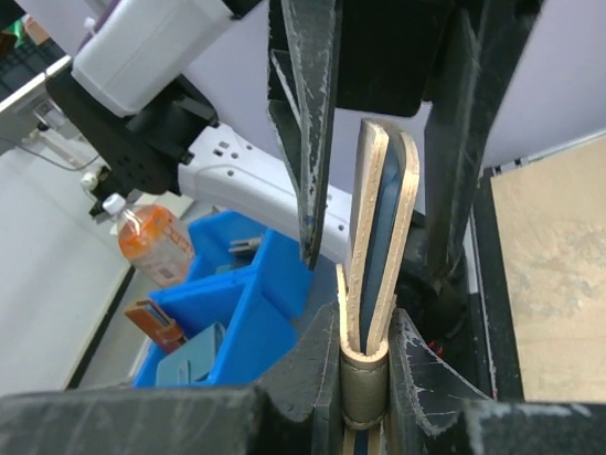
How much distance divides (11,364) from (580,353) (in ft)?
8.360

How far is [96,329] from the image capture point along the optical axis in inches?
108.34

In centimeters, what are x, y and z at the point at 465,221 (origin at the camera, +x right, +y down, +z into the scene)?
(4.7, -0.2, 13.4)

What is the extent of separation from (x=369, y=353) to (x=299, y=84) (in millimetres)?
77

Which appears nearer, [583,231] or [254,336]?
[583,231]

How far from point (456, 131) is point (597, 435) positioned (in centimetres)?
11.9

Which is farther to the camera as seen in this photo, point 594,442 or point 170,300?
point 170,300

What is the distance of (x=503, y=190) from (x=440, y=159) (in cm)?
51.6

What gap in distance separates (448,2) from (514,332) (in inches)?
15.63

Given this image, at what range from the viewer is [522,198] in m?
0.582

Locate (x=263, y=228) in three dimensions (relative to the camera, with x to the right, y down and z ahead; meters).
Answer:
(-0.057, 0.001, 0.745)

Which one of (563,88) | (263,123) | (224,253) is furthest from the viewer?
(224,253)

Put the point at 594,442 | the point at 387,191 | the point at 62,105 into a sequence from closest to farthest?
1. the point at 594,442
2. the point at 387,191
3. the point at 62,105

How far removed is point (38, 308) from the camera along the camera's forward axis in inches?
100.34

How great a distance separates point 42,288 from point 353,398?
9.388 feet

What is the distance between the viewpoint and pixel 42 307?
2.572 metres

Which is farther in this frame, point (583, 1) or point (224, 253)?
point (224, 253)

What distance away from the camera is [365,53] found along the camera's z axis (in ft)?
0.571

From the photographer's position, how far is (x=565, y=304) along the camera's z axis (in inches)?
17.68

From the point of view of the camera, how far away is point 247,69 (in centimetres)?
67.1

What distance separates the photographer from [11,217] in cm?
262.2

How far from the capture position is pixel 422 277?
41.7 centimetres

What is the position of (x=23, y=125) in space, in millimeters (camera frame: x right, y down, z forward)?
(-614, -227, 1165)
